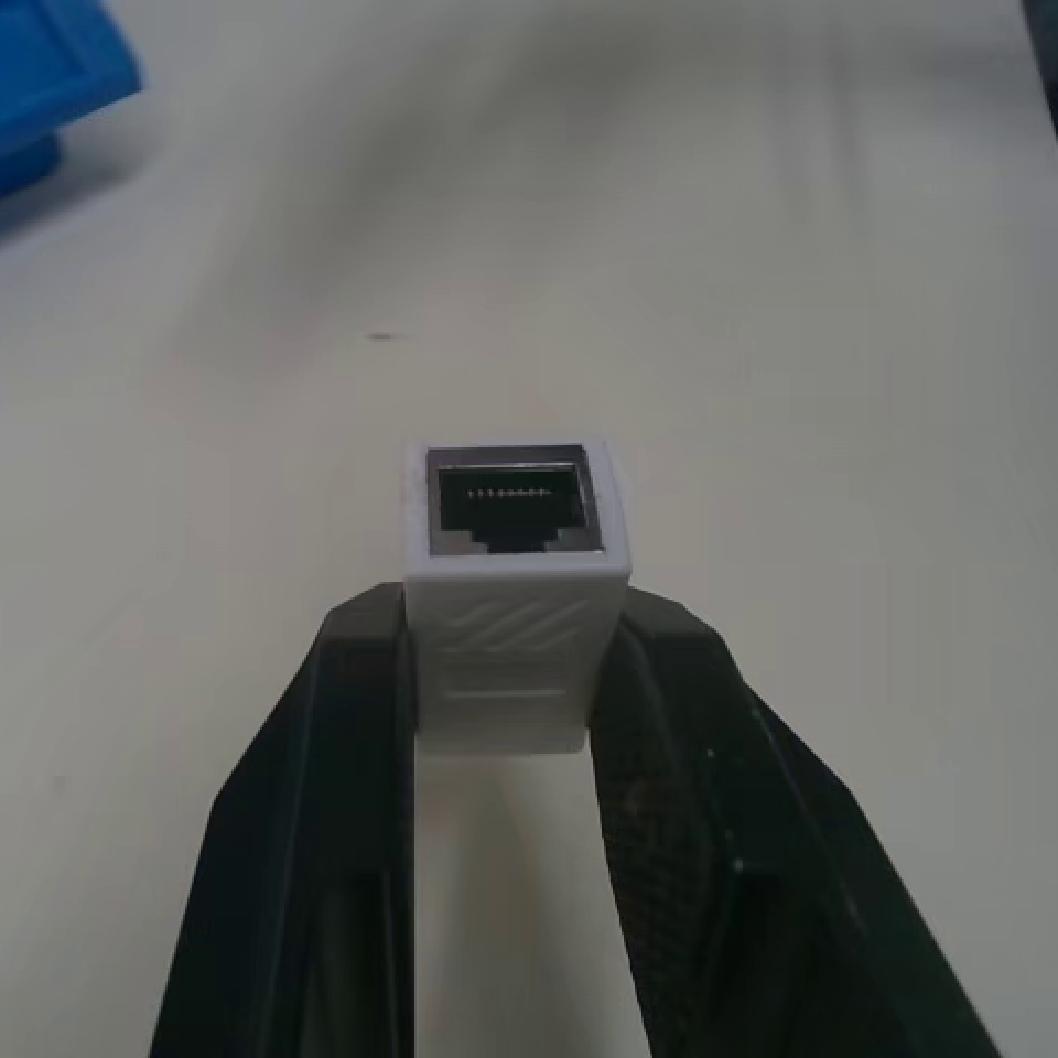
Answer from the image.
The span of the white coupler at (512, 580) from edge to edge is 20 mm.
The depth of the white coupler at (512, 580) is 78 mm.
